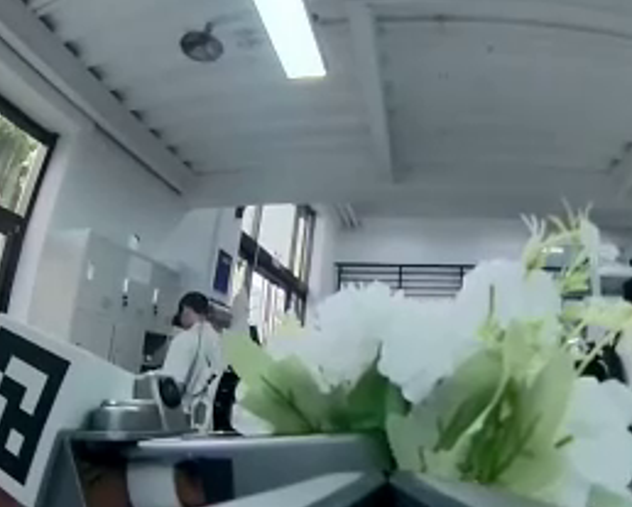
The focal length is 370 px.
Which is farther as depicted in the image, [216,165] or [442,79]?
[216,165]

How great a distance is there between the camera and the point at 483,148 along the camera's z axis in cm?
264.0

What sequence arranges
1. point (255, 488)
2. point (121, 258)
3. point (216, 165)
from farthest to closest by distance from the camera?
point (216, 165), point (121, 258), point (255, 488)

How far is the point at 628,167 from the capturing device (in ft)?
7.34

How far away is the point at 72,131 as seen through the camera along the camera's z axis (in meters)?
2.44

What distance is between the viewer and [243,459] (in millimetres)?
130

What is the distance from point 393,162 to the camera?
298.3 cm

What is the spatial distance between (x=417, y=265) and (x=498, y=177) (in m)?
2.59

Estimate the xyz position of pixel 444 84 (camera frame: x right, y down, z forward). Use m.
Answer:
(0.767, -1.078, 2.122)

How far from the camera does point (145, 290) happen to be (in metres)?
2.50

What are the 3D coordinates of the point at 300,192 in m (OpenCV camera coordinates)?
(-0.143, -0.528, 3.214)

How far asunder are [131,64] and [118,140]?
637mm

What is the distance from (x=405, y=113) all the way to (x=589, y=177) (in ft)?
5.57

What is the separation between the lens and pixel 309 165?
324.2cm

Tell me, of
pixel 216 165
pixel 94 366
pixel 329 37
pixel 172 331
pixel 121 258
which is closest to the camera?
pixel 94 366

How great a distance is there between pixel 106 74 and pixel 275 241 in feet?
10.79

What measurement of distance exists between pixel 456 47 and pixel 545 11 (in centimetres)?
51.7

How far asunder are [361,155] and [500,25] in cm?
162.7

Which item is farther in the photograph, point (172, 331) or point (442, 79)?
point (172, 331)

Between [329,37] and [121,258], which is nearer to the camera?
[329,37]

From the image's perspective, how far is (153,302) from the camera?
2560mm

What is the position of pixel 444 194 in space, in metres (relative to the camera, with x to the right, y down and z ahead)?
(1.043, -0.500, 2.895)

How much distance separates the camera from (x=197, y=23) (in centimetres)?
195.2
